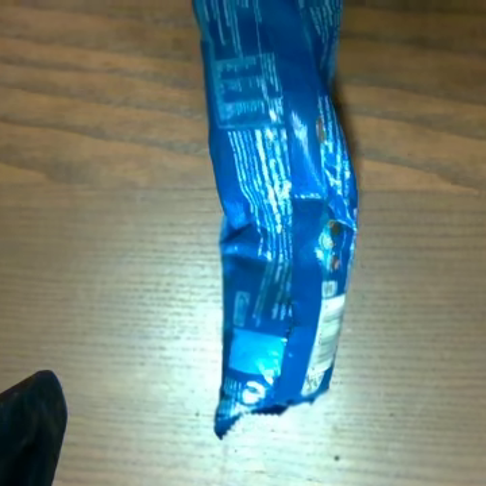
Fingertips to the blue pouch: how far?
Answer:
Around 3.5 in, I'd say.
